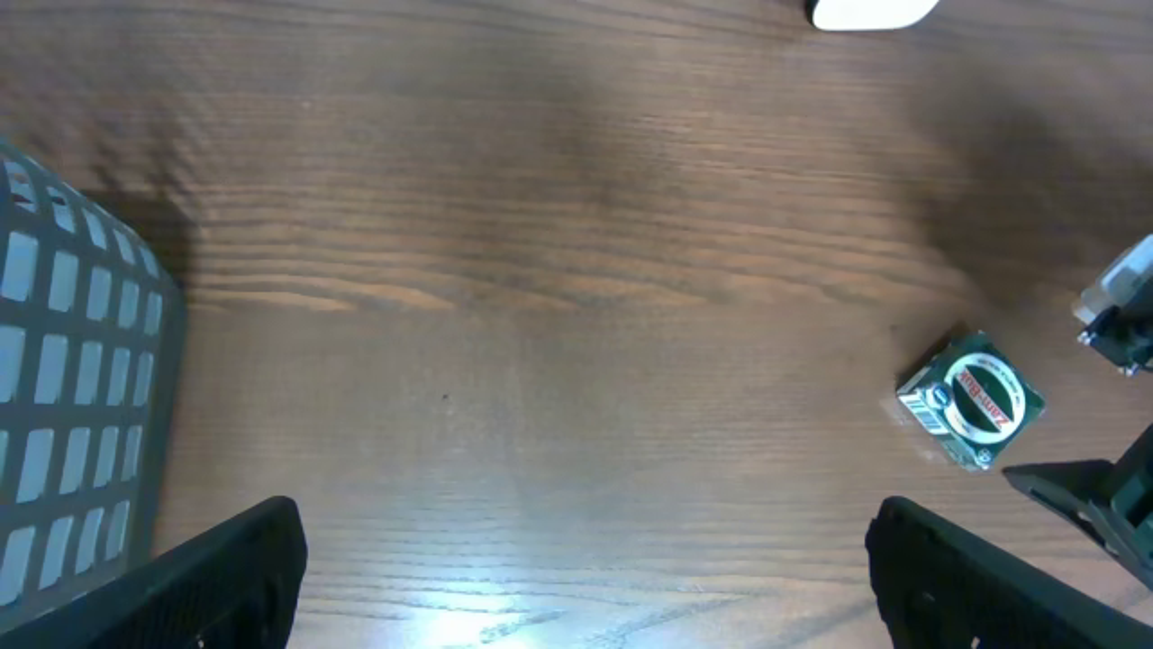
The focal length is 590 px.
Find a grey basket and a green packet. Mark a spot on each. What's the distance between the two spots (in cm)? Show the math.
Grey basket: pixel (90, 294), depth ≈ 24.8 cm
Green packet: pixel (966, 395), depth ≈ 36.3 cm
Gap in the image plane ≈ 45.5 cm
Depth gap = 36.3 − 24.8 = 11.5 cm
Total distance = √(gap in the image plane² + depth gap²) = √(45.5² + 11.5²) = 46.9 cm
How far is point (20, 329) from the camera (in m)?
0.207
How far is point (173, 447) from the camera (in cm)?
34.2
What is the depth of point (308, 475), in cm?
34.6
